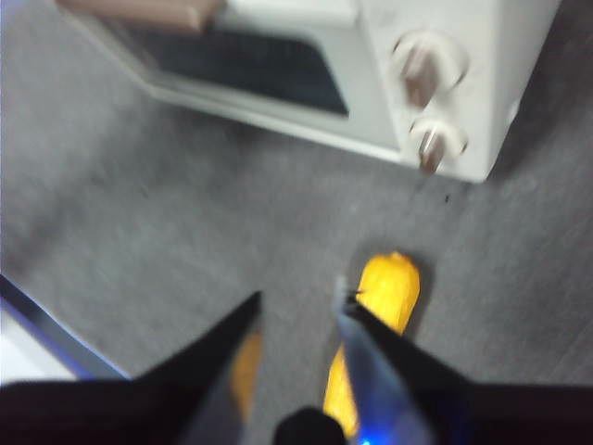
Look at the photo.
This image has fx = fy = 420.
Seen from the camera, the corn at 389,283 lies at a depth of 298mm.
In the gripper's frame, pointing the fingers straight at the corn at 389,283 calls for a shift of 62mm right and 77mm down.
